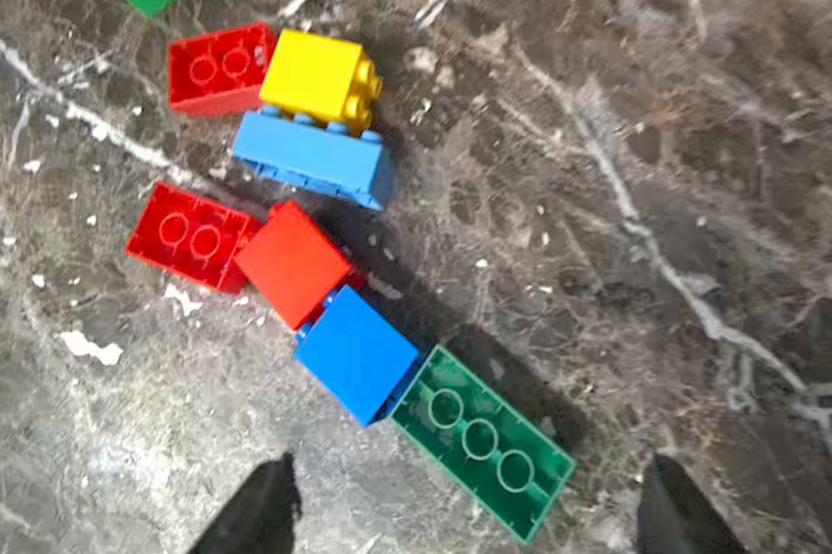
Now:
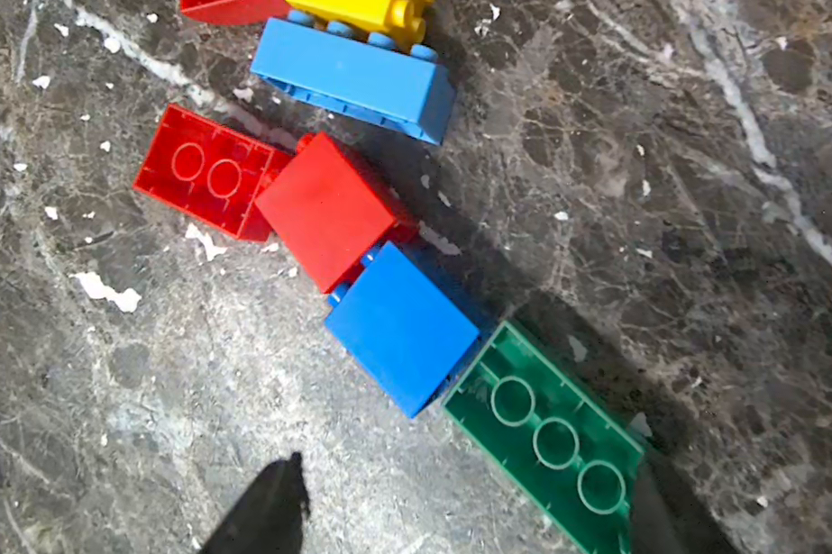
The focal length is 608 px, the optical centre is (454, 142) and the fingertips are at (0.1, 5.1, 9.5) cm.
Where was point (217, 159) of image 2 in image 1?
[199, 226]
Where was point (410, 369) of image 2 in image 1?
[363, 388]
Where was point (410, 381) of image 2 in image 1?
[363, 397]
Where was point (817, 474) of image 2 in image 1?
[678, 453]
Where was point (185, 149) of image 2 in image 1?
[171, 218]
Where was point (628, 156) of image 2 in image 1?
[531, 215]
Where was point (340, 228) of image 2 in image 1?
[305, 277]
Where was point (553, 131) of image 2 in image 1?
[473, 197]
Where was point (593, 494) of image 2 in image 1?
[510, 477]
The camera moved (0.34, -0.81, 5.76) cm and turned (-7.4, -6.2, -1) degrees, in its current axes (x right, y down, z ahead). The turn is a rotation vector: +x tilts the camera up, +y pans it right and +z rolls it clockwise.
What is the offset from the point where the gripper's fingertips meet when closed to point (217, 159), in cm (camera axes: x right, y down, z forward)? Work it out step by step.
In image 1: (199, 226)
Lens distortion: small
Without the rotation = (199, 226) rotated by (7.4, 6.2, 1) degrees = (275, 142)
Shift in x = 275 − 217 = 58 px
Pixels from centre = 275 − 454 = -179 px
Depth = (focal length × move right − pixels from centre × move ahead) ÷ shift = (608 × 0.34 − (-179) × 5.76) ÷ 58 = (206.72 − (-1031.04)) ÷ 58 = 1237.76 ÷ 58 = 21.3 cm
Right of the camera = (x − centre x) × depth ÷ focal length = (217 − 454) × 21.3 ÷ 608 = -8.3 cm
Down from the camera = (y − centre y) × depth ÷ focal length = (159 − 142) × 21.3 ÷ 608 = 0.6 cm
Offset = (right, down, depth) − fingertips = (-8.3, 0.6, 21.3) − (0.1, 5.1, 9.5) = (-8.4, -4.5, 11.8) cm
Between the fingers? no
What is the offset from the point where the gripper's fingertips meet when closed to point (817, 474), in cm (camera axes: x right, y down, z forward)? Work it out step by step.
In image 1: (678, 453)
Lens distortion: small
Without the rotation = (678, 453) rotated by (7.4, 6.2, 1) degrees = (736, 375)
Shift in y = 375 − 474 = -99 px
Pixels from centre = 375 − 142 = 233 px
Depth = (focal length × move down − pixels from centre × move ahead) ÷ shift = (608 × (-0.81) − 233 × 5.76) ÷ (-99) = (-492.48 − 1342.08) ÷ (-99) = -1834.56 ÷ (-99) = 18.5 cm
Right of the camera ≈ 11.1 cm
Down from the camera ≈ 9.4 cm
Offset = (right, down, depth) − fingertips = (11.1, 9.4, 18.5) − (0.1, 5.1, 9.5) = (11.0, 4.3, 9.0) cm
Between the fingers? no
